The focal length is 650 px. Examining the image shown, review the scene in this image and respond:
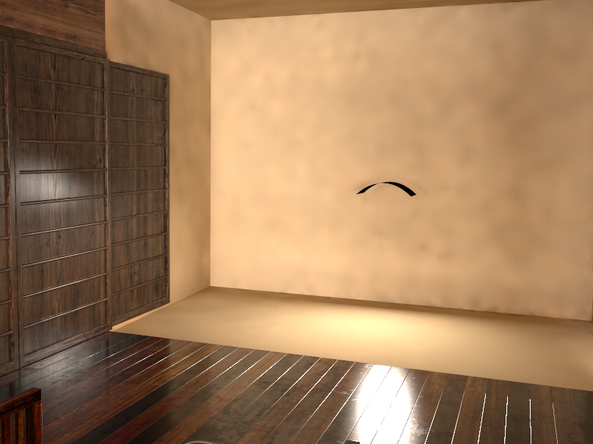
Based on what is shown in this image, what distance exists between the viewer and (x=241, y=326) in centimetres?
519

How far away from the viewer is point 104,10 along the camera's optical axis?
459 cm

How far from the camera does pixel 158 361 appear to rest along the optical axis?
4.17 metres

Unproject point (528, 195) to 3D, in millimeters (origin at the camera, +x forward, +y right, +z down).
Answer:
(5525, 1959, -227)

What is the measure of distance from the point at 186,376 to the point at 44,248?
4.11 feet

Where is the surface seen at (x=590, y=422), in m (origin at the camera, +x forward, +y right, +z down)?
(3.34, 1.50, 1.02)

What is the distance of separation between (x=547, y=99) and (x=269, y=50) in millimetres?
2525

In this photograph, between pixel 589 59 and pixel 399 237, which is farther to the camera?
pixel 399 237

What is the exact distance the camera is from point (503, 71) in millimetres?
5491

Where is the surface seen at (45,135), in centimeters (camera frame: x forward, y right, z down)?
(411, -160, -55)

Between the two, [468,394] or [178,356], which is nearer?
[468,394]

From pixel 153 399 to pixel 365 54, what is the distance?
3677 millimetres

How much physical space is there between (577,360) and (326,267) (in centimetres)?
241

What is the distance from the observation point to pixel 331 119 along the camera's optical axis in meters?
6.02

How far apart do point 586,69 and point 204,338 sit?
3.73 m

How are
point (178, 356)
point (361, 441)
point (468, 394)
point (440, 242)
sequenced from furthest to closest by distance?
point (440, 242) > point (178, 356) > point (468, 394) > point (361, 441)

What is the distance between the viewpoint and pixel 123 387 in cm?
371

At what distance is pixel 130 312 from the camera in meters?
5.18

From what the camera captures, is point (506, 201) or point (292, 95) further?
point (292, 95)

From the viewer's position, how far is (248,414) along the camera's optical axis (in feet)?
11.0

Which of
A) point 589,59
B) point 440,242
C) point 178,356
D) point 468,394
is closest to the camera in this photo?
point 468,394

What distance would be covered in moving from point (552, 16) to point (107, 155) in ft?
12.2

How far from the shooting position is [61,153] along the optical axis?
427cm
